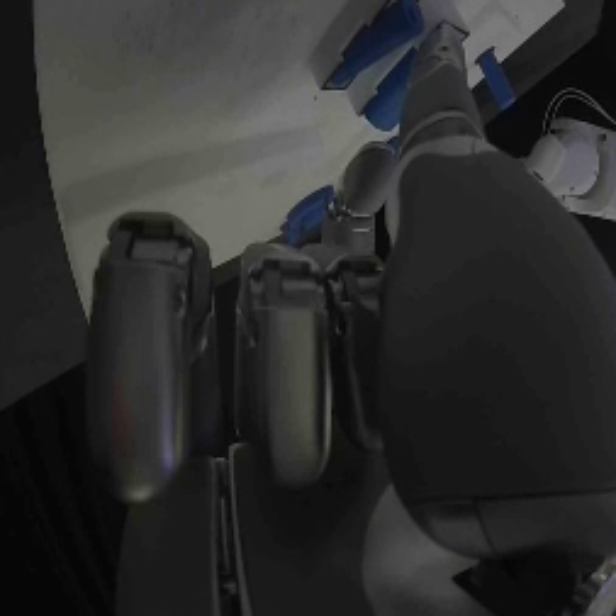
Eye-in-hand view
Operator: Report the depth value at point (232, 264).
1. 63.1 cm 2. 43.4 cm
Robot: 2
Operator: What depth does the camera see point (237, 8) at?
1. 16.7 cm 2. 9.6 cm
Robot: 2
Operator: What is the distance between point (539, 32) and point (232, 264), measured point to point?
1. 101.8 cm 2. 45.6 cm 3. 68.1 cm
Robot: 2
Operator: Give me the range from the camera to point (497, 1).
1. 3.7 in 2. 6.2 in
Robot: 2
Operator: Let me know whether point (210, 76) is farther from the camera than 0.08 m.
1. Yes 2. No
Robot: 1
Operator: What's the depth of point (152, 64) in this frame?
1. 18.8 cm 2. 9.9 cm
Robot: 2
